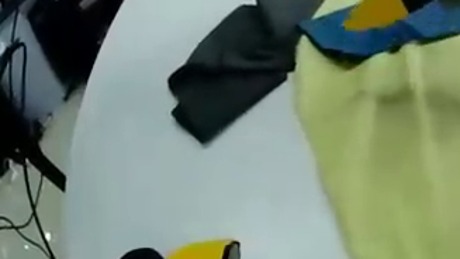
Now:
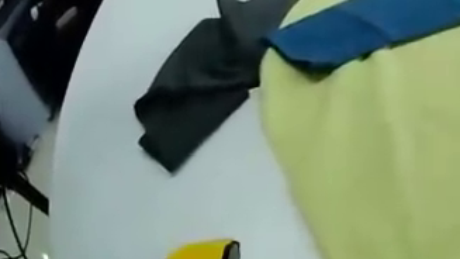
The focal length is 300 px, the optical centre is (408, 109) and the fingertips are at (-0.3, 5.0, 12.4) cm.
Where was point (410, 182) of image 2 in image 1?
[433, 170]
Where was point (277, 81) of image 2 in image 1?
[310, 67]
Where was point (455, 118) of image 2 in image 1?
out of view
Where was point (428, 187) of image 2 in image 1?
[450, 176]
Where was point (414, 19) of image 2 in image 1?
[442, 19]
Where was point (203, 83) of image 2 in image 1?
[238, 64]
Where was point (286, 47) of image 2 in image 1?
[318, 36]
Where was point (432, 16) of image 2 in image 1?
[459, 17]
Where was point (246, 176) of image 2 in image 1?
[278, 154]
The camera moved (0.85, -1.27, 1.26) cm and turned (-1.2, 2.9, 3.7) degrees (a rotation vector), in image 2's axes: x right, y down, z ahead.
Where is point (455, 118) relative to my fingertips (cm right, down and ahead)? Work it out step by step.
Match in image 1: out of view, so can't triangulate
Depth ≈ 24.8 cm
Right of the camera = (x − centre x) × depth / focal length = (455 − 408) × 24.8 / 300 = 3.9 cm
Down from the camera = (y − centre y) × depth / focal length = (118 − 109) × 24.8 / 300 = 0.7 cm
From the fingertips = (right, down, depth) − fingertips = (3.9, 0.7, 24.8) − (-0.3, 5.0, 12.4) = (4.2, -4.3, 12.4) cm
Between the fingers? no
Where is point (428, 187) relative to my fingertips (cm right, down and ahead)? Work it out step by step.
Match in image 1: (450, 176)
Lens distortion: too large to triangulate
Depth ≈ 20.9 cm
Right of the camera ≈ 1.4 cm
Down from the camera ≈ 5.6 cm
From the fingertips = (right, down, depth) − fingertips = (1.4, 5.6, 20.9) − (-0.3, 5.0, 12.4) = (1.7, 0.6, 8.5) cm
Between the fingers? no
